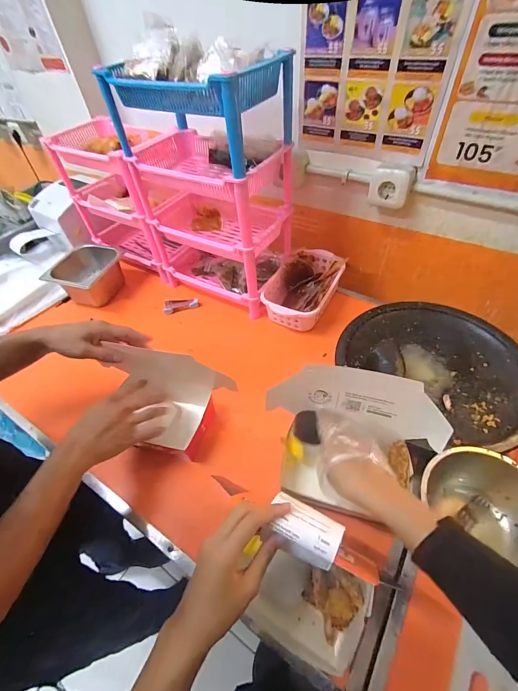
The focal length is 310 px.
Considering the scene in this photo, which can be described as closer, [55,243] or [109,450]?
[109,450]

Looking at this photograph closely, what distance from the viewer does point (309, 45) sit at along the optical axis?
1.965 ft

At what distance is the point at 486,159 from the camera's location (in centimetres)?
57.7

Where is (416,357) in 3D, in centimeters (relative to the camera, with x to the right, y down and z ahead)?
(32.4, 2.5, 64.2)

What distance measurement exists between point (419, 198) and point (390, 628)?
0.77m

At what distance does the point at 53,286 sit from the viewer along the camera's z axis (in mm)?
874

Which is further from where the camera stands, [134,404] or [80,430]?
[134,404]

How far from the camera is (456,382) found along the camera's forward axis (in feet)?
1.95

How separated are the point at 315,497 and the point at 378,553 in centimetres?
11.5

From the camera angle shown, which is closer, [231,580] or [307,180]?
[231,580]

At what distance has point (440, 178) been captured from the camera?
637mm

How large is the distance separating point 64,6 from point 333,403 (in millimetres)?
1108

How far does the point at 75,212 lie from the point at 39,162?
67.2 cm

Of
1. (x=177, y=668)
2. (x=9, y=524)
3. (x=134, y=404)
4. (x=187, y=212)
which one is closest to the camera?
(x=177, y=668)

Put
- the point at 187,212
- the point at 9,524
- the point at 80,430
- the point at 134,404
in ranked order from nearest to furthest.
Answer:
the point at 9,524 → the point at 80,430 → the point at 134,404 → the point at 187,212

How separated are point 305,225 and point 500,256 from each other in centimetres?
47.0

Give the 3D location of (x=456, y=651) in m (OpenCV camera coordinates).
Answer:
(0.239, 0.370, 0.377)

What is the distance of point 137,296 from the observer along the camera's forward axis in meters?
0.87

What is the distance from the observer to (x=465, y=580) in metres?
0.30

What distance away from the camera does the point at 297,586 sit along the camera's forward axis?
1.320 ft

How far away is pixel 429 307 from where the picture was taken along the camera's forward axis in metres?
0.68

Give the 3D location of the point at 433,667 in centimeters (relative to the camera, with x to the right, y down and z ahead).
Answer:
(20.9, 38.6, 37.3)

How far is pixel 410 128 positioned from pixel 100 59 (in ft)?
2.80
